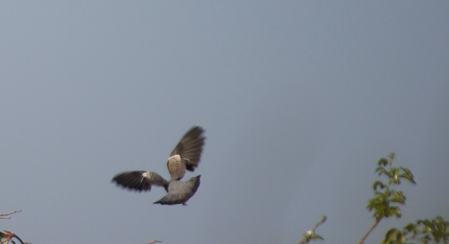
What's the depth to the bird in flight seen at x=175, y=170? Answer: 16.4 feet
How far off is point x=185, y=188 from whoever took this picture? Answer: 15.3 feet
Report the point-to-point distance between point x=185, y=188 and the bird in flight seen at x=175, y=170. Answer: 1.2 feet
